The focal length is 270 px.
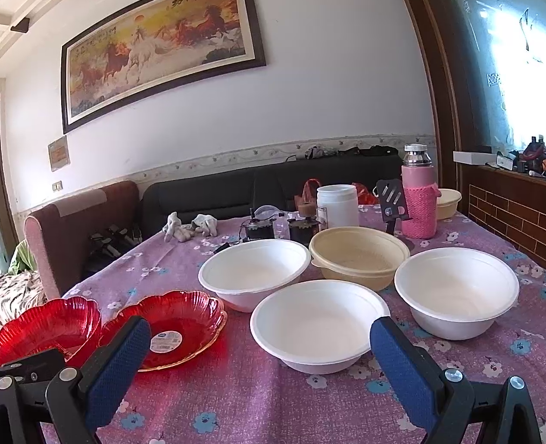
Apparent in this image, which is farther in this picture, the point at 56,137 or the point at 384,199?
the point at 56,137

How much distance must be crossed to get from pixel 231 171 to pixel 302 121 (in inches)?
23.81

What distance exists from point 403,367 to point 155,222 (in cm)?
180.1

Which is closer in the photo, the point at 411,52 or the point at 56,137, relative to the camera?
the point at 411,52

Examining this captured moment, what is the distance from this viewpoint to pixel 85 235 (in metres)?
1.264

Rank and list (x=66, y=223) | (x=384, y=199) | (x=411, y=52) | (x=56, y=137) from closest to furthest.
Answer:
(x=384, y=199), (x=66, y=223), (x=411, y=52), (x=56, y=137)

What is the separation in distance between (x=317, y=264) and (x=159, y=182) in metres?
1.776

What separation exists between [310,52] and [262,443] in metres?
2.004

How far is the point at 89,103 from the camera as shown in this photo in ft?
5.752

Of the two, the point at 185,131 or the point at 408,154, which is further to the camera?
the point at 185,131

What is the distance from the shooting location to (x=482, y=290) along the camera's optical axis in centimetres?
24.4

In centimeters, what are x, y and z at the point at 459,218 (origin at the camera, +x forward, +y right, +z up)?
(53.1, 45.6, 1.8)

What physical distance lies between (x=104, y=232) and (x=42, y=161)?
5.382 feet

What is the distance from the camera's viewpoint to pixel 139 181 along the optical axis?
75.67 inches

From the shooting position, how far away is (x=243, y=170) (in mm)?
1720

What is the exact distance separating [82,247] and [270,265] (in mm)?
1382

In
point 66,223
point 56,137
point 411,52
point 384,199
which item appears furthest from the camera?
point 56,137

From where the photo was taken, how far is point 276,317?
263 millimetres

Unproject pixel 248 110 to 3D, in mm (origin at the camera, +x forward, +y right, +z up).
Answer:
(1739, -164, 787)

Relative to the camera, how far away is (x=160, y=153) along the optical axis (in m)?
1.856

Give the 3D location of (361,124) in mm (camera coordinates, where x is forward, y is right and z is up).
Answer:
(1711, 628, 690)

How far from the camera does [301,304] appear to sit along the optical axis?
0.283m

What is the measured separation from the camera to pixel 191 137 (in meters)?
1.815
